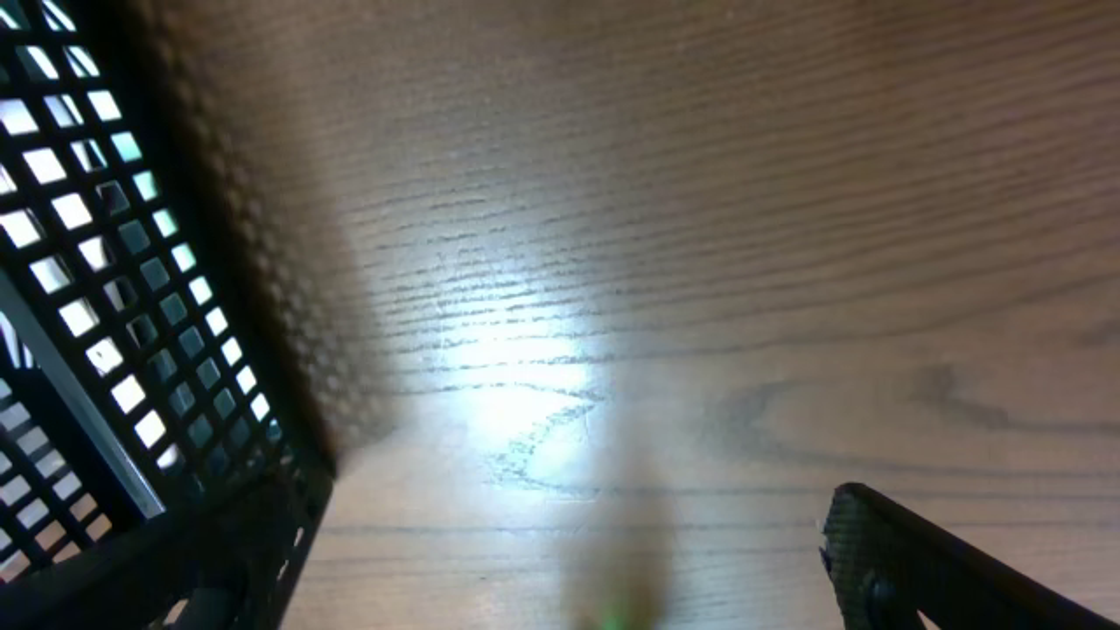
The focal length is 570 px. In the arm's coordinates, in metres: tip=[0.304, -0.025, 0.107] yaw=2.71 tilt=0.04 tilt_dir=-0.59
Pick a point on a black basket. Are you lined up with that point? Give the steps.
Black basket: at (153, 429)
Spot straight below the gripper: (570, 271)
Gap right in the image ≈ -0.119 m
Gap up in the image ≈ -0.027 m
Image right, in the arm's axes = (cos(yaw), sin(yaw)) = (cos(2.71), sin(2.71)) = (-0.908, 0.418)
Image up, in the arm's axes = (-sin(yaw), cos(yaw)) = (-0.418, -0.908)
Move = gap right · image right + gap up · image up = -0.119 · (-0.908, 0.418) + (-0.027) · (-0.418, -0.908) = (0.119, -0.025) m
New position = tip + move = (0.304, -0.025) + (0.119, -0.025) = (0.423, -0.050) m
Distance to move = √(0.119² + (-0.025)²) = 0.122 m
Lined up (within 0.02 m)? 0.122 ≥ 0.02, so no
